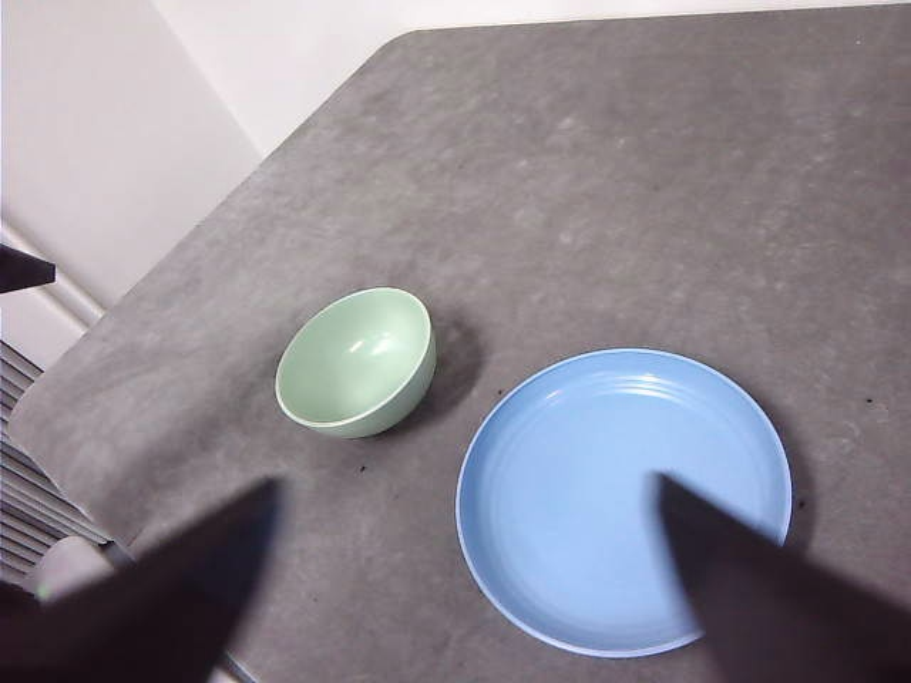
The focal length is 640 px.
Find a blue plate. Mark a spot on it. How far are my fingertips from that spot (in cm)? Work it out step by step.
Where the fingertips would meet: pixel (472, 493), depth ≈ 12.3 cm
Blue plate: pixel (561, 539), depth ≈ 39.8 cm
Ahead = object depth − fingertip depth = 39.8 − 12.3 = 27.5 cm
Right of the fingertips ≈ 5.8 cm
Down from the fingertips ≈ 9.5 cm
Total distance = √(ahead² + right² + down²) = √(27.5² + 5.8² + 9.5²) = 29.7 cm
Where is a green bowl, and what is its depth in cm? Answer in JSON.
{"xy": [356, 370], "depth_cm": 56.6}
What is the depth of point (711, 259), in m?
0.501
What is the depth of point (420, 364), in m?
0.471
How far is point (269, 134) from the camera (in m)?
1.279
